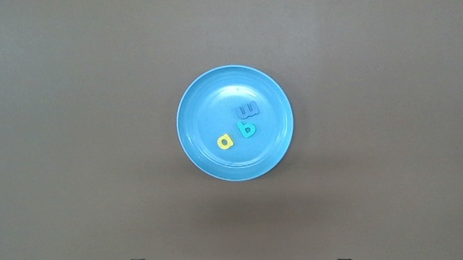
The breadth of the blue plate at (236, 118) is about 7.8 inches.
